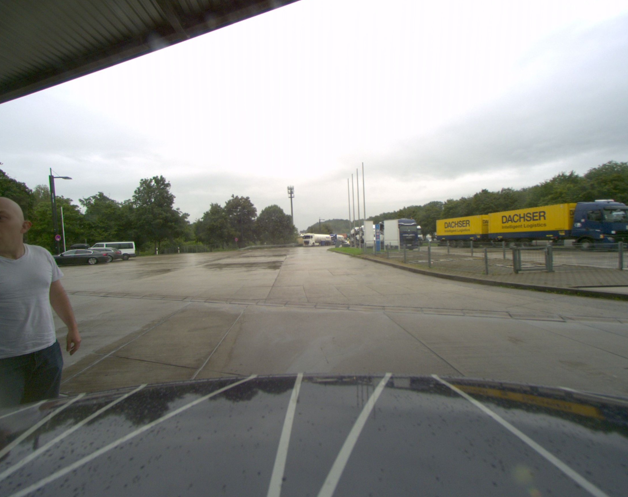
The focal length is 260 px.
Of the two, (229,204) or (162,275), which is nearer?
(162,275)

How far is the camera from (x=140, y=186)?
39.8 metres

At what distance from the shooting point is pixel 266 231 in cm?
6595

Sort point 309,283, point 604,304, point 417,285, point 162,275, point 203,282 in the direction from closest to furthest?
point 604,304, point 417,285, point 309,283, point 203,282, point 162,275

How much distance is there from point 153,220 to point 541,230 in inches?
1890

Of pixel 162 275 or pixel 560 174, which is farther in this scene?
pixel 560 174

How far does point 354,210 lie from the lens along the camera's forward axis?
34124mm

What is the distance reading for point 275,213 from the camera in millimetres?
63975

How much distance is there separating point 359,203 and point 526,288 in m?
25.1

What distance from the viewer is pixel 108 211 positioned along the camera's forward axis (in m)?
36.7

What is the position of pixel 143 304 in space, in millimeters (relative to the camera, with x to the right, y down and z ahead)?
(-4888, 1600, 7200)

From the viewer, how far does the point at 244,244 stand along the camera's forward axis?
184ft

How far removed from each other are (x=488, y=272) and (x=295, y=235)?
212 feet

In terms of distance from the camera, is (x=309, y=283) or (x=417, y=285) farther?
(x=309, y=283)

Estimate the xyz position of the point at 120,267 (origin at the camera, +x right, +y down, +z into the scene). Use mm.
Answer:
(-14936, 1440, 19282)

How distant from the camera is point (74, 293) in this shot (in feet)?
28.8

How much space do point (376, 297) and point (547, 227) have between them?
25649 mm

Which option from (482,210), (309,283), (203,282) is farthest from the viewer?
(482,210)

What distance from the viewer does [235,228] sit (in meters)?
56.5

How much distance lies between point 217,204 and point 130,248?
1157 inches

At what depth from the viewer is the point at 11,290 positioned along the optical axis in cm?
145

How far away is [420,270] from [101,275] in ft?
55.1

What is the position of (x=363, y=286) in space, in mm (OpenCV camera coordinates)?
(1676, 1315, 9200)
